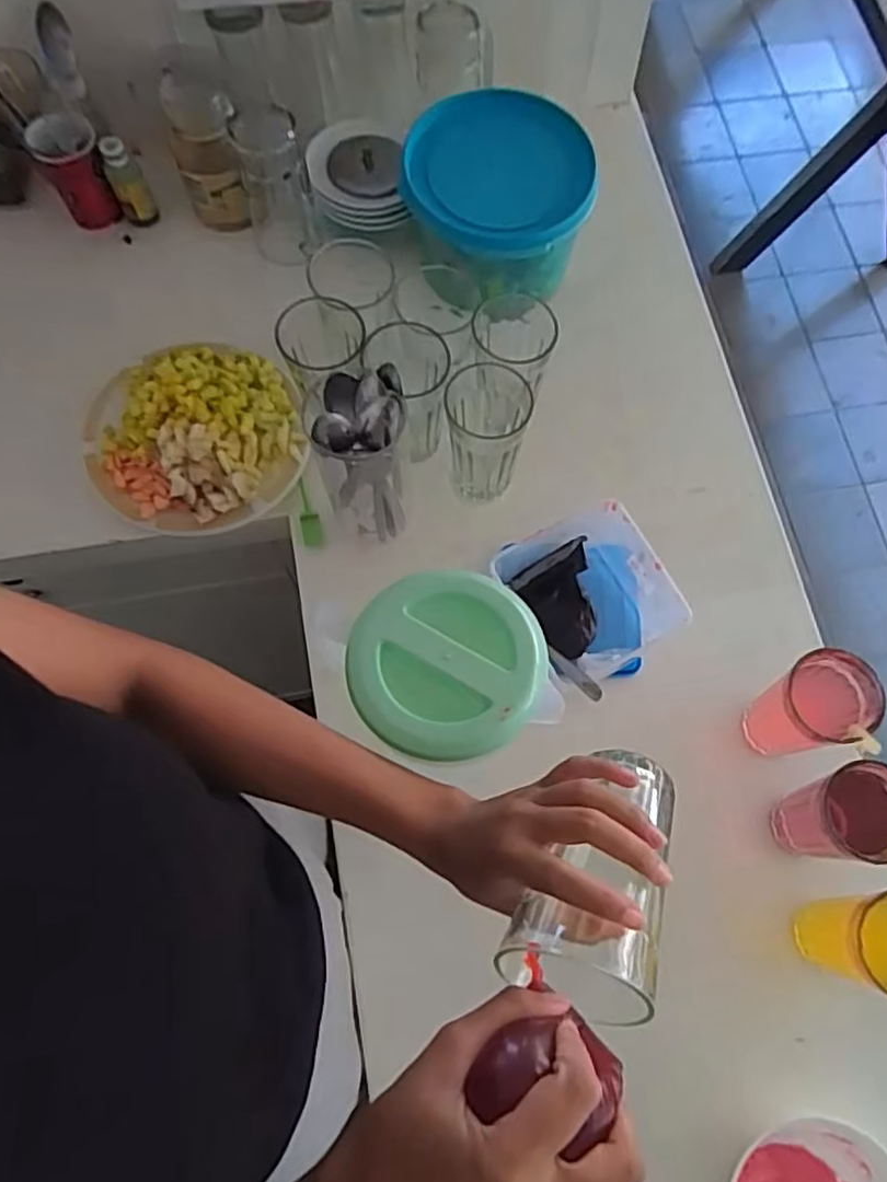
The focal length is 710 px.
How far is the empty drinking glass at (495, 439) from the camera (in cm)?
68.4
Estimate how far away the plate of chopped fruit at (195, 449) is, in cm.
69.5
